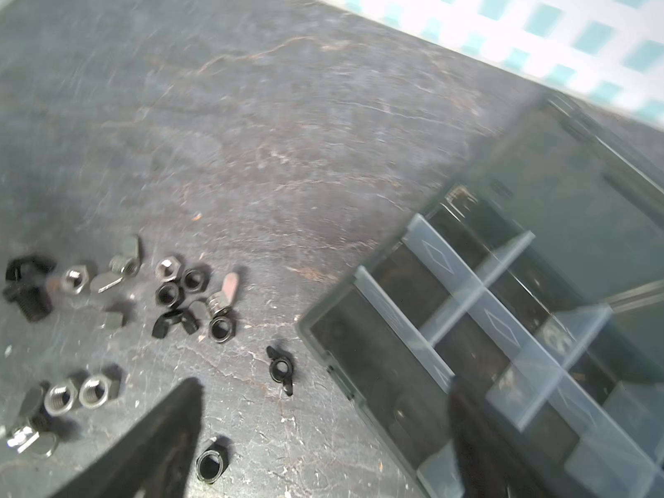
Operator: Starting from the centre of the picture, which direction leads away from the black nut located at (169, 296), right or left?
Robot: right
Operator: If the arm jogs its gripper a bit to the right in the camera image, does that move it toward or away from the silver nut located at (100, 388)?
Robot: away from
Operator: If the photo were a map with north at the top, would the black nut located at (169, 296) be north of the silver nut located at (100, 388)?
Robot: yes
